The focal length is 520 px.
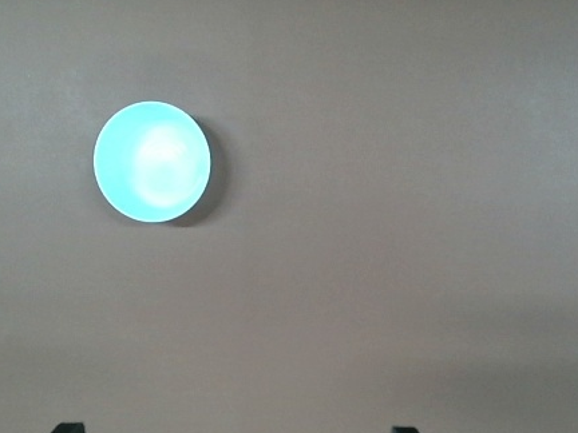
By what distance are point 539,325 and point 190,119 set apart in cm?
42.3

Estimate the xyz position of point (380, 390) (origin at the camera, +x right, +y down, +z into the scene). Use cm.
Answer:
(10.1, 19.2, 56.1)

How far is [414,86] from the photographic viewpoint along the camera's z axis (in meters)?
0.546

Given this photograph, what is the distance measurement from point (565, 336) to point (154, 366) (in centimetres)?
45.0

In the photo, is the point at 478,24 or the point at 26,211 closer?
the point at 478,24

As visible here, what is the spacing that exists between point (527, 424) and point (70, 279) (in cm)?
53.2

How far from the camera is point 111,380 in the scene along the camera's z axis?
0.578 m

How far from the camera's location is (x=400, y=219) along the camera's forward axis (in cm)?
55.2

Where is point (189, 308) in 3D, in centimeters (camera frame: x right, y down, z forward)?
(-11.1, 10.2, 56.9)

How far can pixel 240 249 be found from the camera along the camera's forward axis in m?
0.563

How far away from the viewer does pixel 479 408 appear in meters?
0.556

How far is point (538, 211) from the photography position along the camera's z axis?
21.42 inches

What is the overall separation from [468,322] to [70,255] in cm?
44.5

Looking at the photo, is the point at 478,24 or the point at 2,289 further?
the point at 2,289

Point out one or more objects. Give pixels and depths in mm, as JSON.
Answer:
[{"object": "blue bowl", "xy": [153, 161], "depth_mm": 559}]

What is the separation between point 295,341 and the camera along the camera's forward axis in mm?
564

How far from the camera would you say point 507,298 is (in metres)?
0.550
